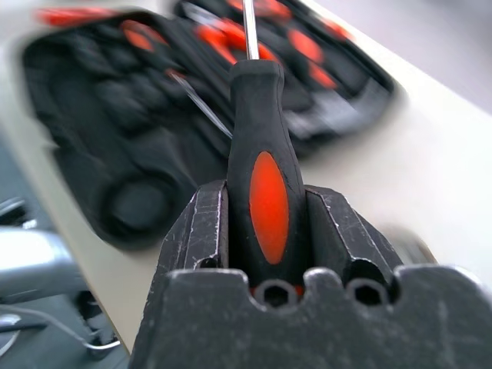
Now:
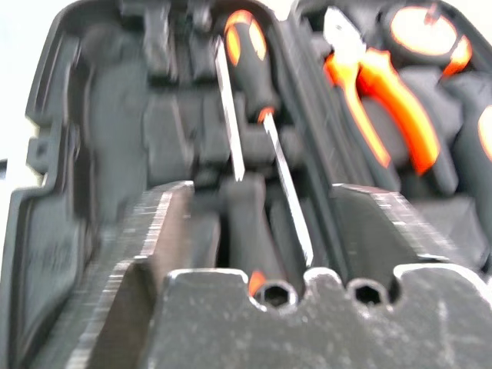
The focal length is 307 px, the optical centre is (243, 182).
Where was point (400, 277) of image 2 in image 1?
on the gripper
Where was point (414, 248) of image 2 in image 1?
moved
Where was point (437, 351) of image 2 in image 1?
on the gripper
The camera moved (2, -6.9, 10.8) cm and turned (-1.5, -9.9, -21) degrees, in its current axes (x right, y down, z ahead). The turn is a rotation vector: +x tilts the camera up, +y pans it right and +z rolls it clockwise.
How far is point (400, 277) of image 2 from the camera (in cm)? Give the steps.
In image 1: it moves with the camera, so can't triangulate
Estimated depth: about 5.9 cm
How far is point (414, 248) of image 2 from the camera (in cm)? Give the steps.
In image 1: it moved, so can't triangulate
Estimated depth: about 6.5 cm
